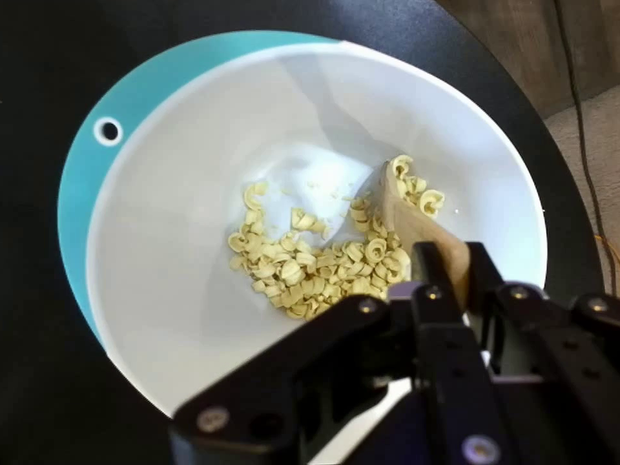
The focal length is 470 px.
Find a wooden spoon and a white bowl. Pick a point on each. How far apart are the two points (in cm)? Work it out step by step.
Wooden spoon: at (457, 257), depth ≈ 15.5 cm
White bowl: at (294, 112), depth ≈ 34.9 cm
Gap across the image ≈ 12.8 cm
Depth gap = 34.9 - 15.5 = 19.4 cm
Distance = sqrt(gap across the image^2 + depth gap^2) = sqrt(12.8^2 + 19.4^2) = 23.2 cm
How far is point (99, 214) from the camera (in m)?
0.260
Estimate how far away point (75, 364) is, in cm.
44.9
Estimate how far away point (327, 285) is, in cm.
41.7
